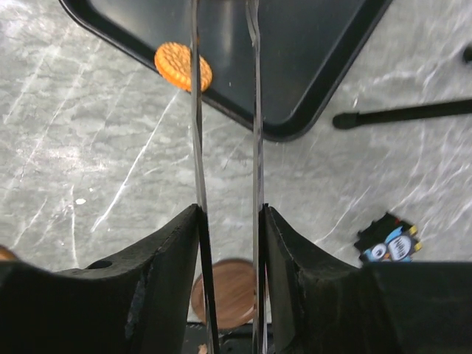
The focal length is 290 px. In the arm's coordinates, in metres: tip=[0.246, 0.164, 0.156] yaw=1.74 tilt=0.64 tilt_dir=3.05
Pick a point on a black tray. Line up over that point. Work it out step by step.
Black tray: at (313, 38)
Where the gripper would land: (209, 156)
Gap right in the image ≈ 0.102 m
Gap up in the image ≈ 0.111 m
Image right, in the arm's axes = (cos(yaw), sin(yaw)) = (cos(1.74), sin(1.74)) = (-0.168, 0.986)
Image up, in the arm's axes = (-sin(yaw), cos(yaw)) = (-0.986, -0.168)
Move = gap right × image right + gap up × image up = 0.102 × (-0.168, 0.986) + 0.111 × (-0.986, -0.168) = (-0.127, 0.082) m
Target = tip + move = (0.246, 0.164) + (-0.127, 0.082) = (0.119, 0.246) m
Length of the move = √((-0.127)² + 0.082²) = 0.151 m
Lined up before the move (within 0.02 m)? 0.151 ≥ 0.02, so no
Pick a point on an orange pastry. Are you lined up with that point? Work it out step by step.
Orange pastry: at (172, 55)
Where the gripper would land: (209, 156)
Gap right in the image ≈ -0.028 m
Gap up in the image ≈ 0.089 m
Image right, in the arm's axes = (cos(yaw), sin(yaw)) = (cos(1.74), sin(1.74)) = (-0.168, 0.986)
Image up, in the arm's axes = (-sin(yaw), cos(yaw)) = (-0.986, -0.168)
Move = gap right × image right + gap up × image up = -0.028 × (-0.168, 0.986) + 0.089 × (-0.986, -0.168) = (-0.083, -0.043) m
Target = tip + move = (0.246, 0.164) + (-0.083, -0.043) = (0.163, 0.121) m
Length of the move = √((-0.083)² + (-0.043)²) = 0.093 m
Lined up (within 0.02 m)? 0.093 ≥ 0.02, so no
